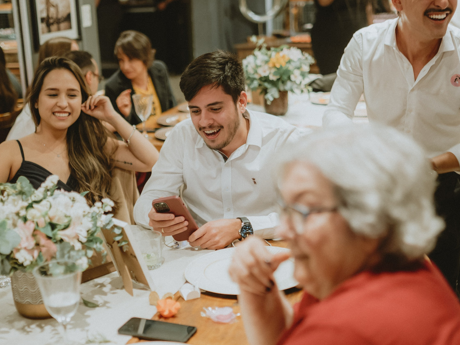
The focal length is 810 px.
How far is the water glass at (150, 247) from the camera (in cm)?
211.1
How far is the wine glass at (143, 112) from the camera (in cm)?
376.3
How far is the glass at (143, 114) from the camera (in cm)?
376.3
